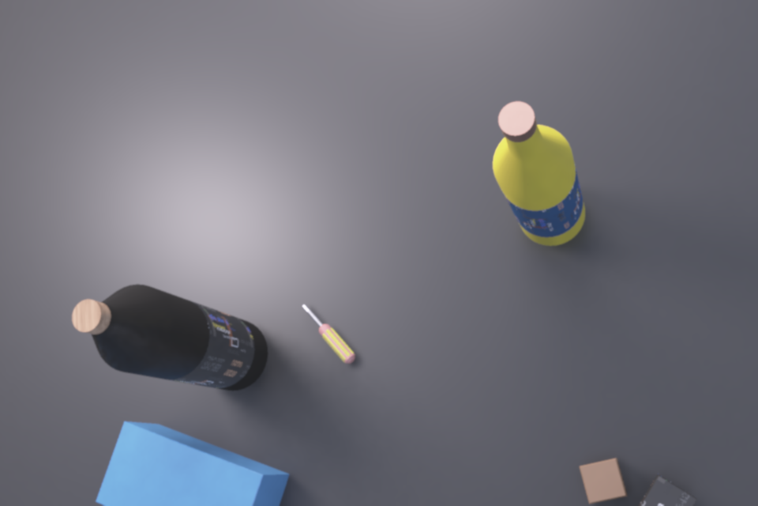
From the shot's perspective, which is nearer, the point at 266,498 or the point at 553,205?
the point at 553,205

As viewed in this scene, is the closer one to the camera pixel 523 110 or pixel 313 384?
pixel 523 110

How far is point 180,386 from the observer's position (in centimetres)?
110.0

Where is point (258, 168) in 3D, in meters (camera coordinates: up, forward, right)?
(0.109, 1.138, -0.156)

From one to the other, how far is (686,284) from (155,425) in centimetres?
64.2

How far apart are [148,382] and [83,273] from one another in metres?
0.182

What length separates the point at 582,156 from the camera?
1021 millimetres

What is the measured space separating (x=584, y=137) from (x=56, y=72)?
75.4cm

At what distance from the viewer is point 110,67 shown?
1.241 meters

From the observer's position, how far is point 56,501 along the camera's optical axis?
3.652 feet

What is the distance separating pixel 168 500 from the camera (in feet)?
3.237

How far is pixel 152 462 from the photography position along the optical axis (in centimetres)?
100.2

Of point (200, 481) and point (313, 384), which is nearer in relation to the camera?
point (200, 481)

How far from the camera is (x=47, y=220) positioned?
1213mm

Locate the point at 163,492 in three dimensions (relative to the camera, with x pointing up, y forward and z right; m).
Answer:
(-0.269, 0.990, -0.242)

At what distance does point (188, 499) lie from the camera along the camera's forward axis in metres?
0.980

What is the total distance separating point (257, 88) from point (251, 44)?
0.216ft
